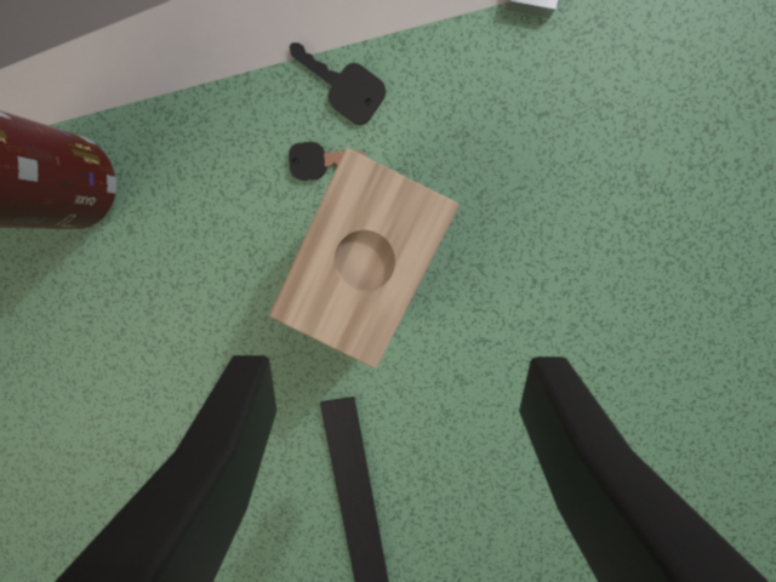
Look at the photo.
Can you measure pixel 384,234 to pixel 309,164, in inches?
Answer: 3.6
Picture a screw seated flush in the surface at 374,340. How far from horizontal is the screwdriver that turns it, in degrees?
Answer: 90
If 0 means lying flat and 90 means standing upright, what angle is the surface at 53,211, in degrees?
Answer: 90
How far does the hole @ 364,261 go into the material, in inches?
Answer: 0.2
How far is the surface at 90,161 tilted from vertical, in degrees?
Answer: 0
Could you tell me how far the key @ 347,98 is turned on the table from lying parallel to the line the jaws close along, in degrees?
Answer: 35
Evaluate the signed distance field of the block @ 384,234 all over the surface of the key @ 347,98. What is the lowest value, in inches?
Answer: 1.0
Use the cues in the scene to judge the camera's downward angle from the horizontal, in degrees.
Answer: 82
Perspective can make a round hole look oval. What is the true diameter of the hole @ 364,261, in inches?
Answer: 1.0
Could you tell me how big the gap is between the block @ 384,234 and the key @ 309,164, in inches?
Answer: 0.3
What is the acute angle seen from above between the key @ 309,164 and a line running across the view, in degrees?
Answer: 3
